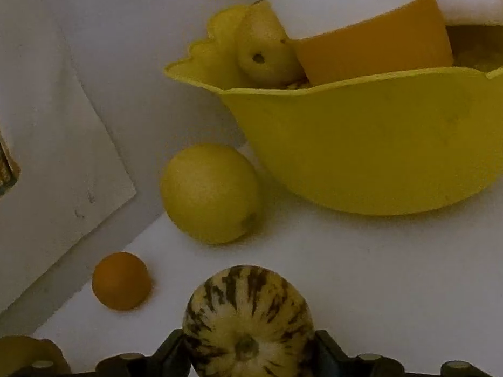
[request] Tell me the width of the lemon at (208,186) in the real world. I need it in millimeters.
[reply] about 56 mm
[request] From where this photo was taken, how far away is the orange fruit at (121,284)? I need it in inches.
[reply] about 8.6 in
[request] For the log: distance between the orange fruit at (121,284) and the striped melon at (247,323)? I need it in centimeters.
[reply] about 12.4 cm
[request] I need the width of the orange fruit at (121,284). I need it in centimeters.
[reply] about 3.5 cm
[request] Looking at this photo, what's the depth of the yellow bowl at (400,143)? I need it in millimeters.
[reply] about 143 mm
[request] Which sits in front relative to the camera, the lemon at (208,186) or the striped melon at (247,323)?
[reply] the striped melon
